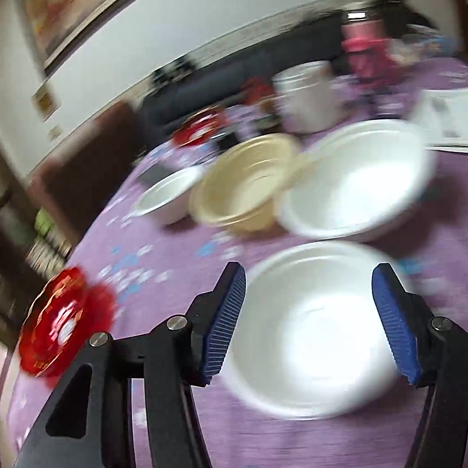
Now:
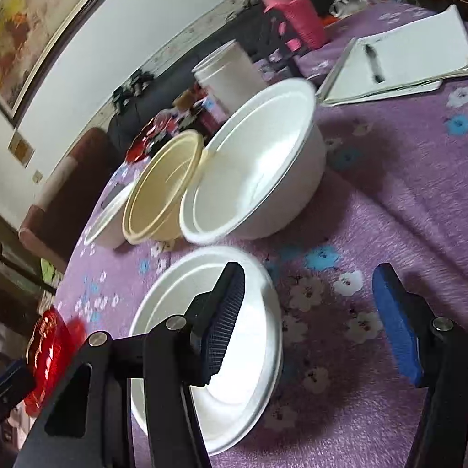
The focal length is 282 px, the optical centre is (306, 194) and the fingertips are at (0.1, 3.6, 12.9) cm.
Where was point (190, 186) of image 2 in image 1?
[295, 185]
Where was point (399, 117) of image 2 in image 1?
[462, 169]
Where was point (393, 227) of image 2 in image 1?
out of view
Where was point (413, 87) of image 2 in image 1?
out of view
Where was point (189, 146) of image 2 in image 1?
[274, 148]
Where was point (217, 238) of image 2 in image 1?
[338, 236]
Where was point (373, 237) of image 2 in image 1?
[453, 256]
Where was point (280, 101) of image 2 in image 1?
[387, 135]
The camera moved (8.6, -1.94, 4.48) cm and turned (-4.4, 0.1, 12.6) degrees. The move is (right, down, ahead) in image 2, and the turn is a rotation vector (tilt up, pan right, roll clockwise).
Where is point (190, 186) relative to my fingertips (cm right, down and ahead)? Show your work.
In image 1: (295, 185)
Lens distortion: small
Corrected for the turn = (295, 185) rotated by (4.4, -0.1, -12.6) degrees = (290, 166)
Disparity in x = 290 - 190 = 100 px
Pixels from centre = 290 - 306 = -16 px
Depth = (focal length * move right - pixels from centre * move ahead) / disparity = (282 * 8.6 - (-16) * 4.48) / 100 = (2425.2 - (-71.68)) / 100 = 2496.88 / 100 = 25.0 cm
Right of the camera ≈ -11.0 cm
Down from the camera ≈ -0.8 cm
Offset = (right, down, depth) - fingertips = (-11.0, -0.8, 25.0) - (0.1, 3.6, 12.9) = (-11.1, -4.4, 12.1) cm
Between the fingers? no
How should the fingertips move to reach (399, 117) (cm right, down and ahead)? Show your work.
In image 1: (462, 169)
Lens distortion: too large to triangulate
Estimated depth ≈ 23.7 cm
Right of the camera ≈ 8.4 cm
Down from the camera ≈ -7.0 cm
Offset = (right, down, depth) - fingertips = (8.4, -7.0, 23.7) - (0.1, 3.6, 12.9) = (8.3, -10.6, 10.8) cm
Between the fingers? no
